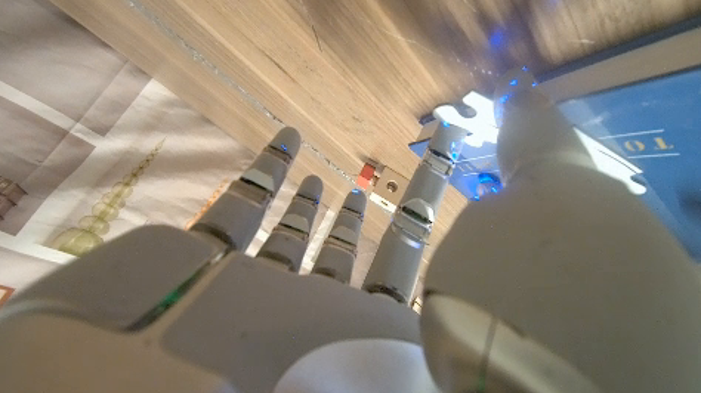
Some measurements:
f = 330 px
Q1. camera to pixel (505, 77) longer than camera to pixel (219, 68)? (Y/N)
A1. N

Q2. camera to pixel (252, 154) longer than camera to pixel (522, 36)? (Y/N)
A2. Y

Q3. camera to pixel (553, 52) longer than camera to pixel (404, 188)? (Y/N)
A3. N

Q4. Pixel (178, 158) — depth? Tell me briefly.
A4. The range from the camera to pixel (178, 158) is 22.4 in.

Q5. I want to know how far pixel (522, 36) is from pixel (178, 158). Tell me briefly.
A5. The 3D distance between pixel (522, 36) and pixel (178, 158) comes to 22.2 in.

